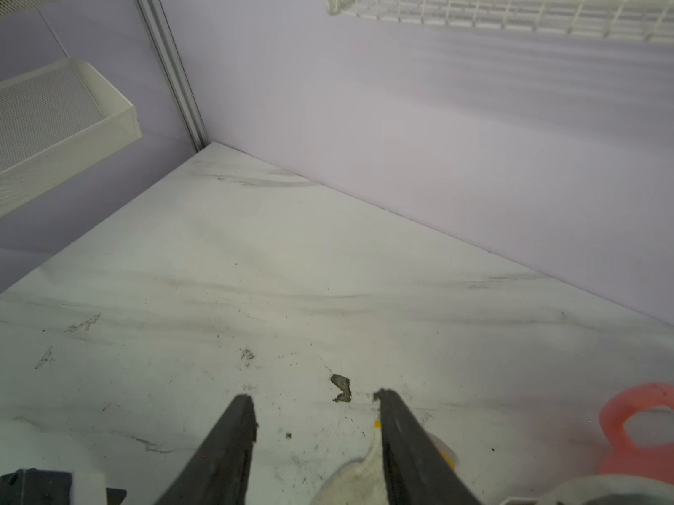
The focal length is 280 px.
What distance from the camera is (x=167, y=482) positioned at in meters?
0.277

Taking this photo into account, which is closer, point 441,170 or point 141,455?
point 141,455

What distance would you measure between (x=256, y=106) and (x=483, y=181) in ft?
1.304

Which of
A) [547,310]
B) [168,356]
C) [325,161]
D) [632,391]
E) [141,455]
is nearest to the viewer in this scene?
[632,391]

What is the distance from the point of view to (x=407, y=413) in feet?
0.273

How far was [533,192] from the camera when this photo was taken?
35.3 centimetres

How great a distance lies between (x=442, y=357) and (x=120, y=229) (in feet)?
1.836

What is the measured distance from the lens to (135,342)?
361 millimetres

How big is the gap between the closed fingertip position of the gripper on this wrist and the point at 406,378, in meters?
0.270

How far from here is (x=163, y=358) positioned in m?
0.349

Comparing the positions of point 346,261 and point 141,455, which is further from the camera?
point 346,261

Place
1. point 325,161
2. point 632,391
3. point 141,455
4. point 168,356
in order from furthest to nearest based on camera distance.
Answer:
point 325,161
point 168,356
point 141,455
point 632,391

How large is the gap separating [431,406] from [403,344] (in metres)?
0.067

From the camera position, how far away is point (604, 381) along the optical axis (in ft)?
1.102

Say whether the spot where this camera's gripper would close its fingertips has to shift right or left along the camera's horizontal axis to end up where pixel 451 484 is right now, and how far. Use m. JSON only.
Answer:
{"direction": "right", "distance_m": 0.033}

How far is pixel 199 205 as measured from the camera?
1.700 ft

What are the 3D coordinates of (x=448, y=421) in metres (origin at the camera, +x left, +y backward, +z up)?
(-0.114, -0.312, -0.164)

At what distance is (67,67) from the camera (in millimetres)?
392

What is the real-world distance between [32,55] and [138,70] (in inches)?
6.19

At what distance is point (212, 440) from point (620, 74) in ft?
1.226

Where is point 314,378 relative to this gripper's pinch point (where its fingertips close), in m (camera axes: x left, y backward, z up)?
(0.019, -0.240, -0.090)

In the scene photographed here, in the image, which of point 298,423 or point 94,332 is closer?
point 298,423

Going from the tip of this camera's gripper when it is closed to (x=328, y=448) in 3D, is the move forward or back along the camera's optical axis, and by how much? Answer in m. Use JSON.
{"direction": "forward", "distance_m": 0.200}

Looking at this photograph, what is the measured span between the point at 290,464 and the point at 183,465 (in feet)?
0.368

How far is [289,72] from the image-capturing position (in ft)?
1.397

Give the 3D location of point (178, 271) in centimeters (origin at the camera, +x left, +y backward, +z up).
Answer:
(25.2, -42.8, -2.8)

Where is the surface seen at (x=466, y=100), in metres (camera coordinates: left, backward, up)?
(-0.142, -0.326, 0.160)
